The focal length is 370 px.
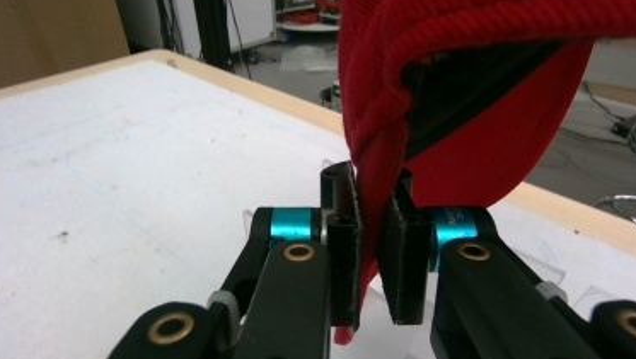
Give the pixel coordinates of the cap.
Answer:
(474,60)

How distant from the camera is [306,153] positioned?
0.355 m

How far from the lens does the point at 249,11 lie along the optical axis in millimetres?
2398

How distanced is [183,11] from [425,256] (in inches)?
73.37

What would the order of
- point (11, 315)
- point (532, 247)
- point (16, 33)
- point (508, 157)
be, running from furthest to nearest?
1. point (16, 33)
2. point (532, 247)
3. point (11, 315)
4. point (508, 157)

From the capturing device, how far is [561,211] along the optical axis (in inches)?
11.25

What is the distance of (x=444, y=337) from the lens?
0.073 metres

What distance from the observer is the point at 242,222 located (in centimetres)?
28.0

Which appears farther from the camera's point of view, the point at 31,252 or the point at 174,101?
the point at 174,101

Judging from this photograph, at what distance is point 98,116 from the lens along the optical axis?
0.425 meters

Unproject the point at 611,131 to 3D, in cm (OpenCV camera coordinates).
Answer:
(134.5, -22.0, 166.8)

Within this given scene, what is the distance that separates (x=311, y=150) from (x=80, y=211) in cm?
19.9

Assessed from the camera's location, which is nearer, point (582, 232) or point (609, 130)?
point (582, 232)

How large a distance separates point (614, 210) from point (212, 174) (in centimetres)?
136.2

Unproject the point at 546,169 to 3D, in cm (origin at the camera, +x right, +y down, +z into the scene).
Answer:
(89.6, -4.0, 143.3)

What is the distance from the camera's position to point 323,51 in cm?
260.1

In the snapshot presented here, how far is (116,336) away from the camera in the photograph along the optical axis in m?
0.206

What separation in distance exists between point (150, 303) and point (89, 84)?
0.402 m
